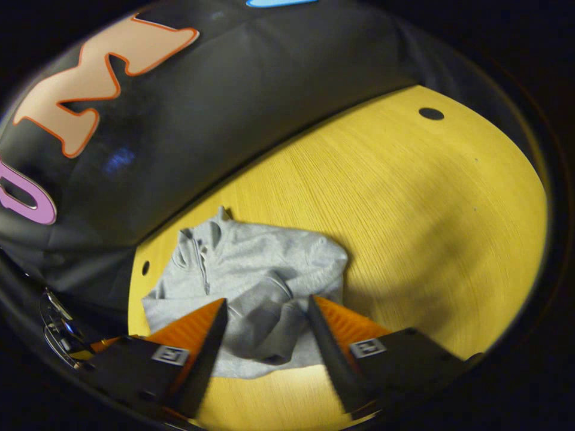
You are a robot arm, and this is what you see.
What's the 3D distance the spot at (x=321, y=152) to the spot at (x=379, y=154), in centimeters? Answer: 11.1 centimeters
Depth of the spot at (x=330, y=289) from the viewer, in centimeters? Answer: 17.8 centimeters
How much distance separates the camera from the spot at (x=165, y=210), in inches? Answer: 16.5 inches
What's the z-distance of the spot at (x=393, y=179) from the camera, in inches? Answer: 9.8 inches
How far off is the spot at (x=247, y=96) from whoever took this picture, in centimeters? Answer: 26.2 centimeters
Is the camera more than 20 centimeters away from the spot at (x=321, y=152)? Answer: Yes
